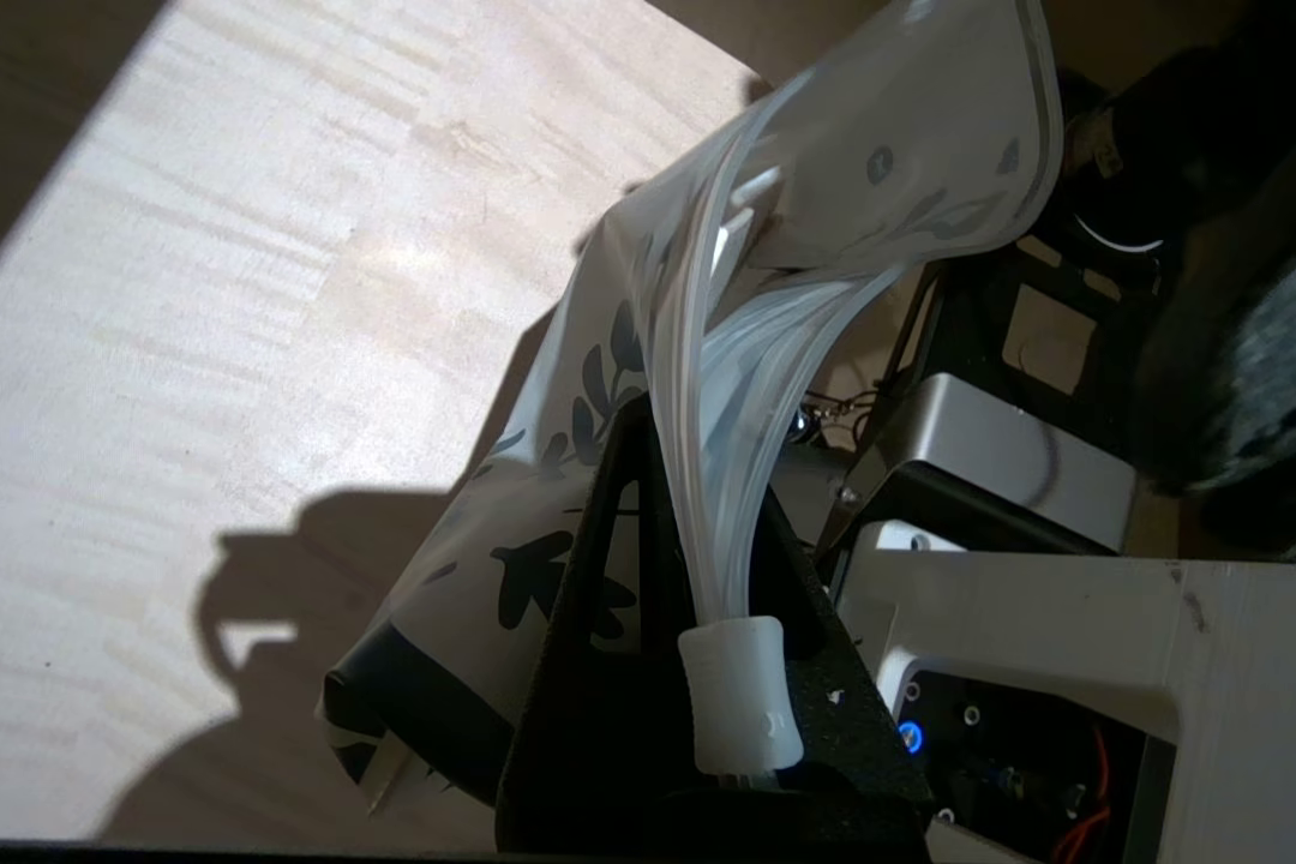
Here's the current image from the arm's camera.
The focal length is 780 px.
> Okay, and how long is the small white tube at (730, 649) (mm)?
Around 12 mm, longest side.
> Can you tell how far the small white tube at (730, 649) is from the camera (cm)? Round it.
6 cm or so.
